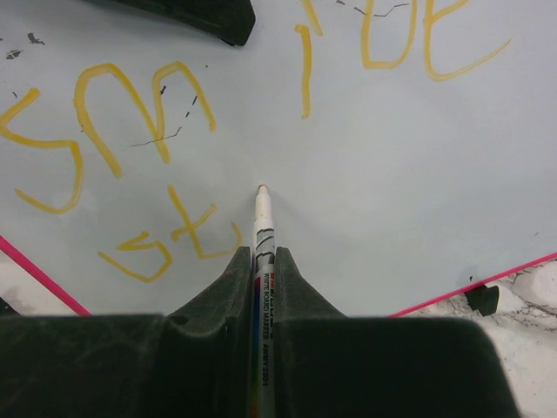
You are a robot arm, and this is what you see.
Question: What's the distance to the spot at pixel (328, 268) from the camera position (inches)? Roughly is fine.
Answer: I'd estimate 10 inches.

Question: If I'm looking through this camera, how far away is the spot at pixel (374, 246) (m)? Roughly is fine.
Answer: Looks like 0.24 metres.

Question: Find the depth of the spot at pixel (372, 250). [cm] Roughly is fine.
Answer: About 24 centimetres.

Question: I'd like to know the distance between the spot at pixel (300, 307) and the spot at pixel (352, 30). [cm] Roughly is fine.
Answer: Looks like 13 centimetres.

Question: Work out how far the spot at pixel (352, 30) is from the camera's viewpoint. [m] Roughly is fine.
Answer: 0.15 metres.

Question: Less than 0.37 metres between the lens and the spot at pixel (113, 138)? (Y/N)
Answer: Y

